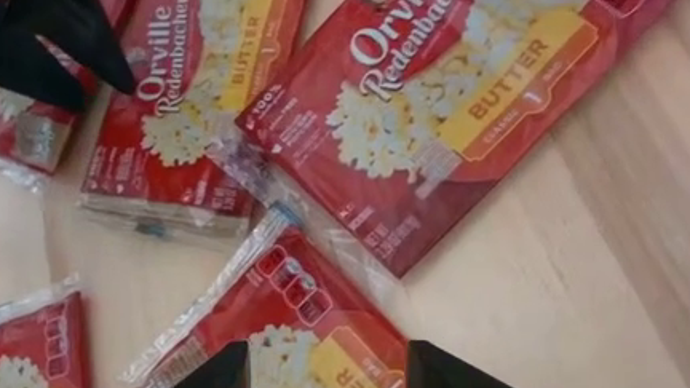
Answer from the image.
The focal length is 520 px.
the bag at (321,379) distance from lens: 193 mm.
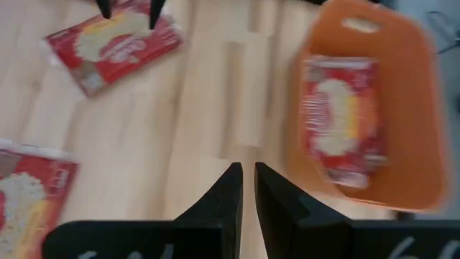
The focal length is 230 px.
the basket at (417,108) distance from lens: 337 mm.
